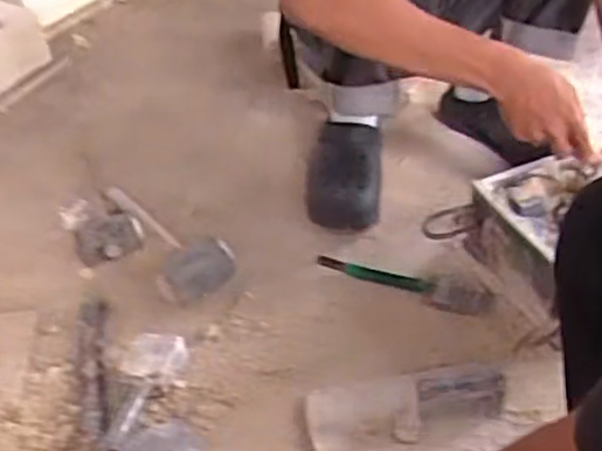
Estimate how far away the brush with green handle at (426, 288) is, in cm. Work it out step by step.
Edge pixels: (319, 265), (493, 300)
Real size ≈ 25.1 cm
Apparent size = √((493 − 319)² + (300 − 265)²) = 177 px
Focal length ≈ 770 px
Distance = focal length × real size / apparent size = 770 × 25.1 / 177 = 109.2 cm
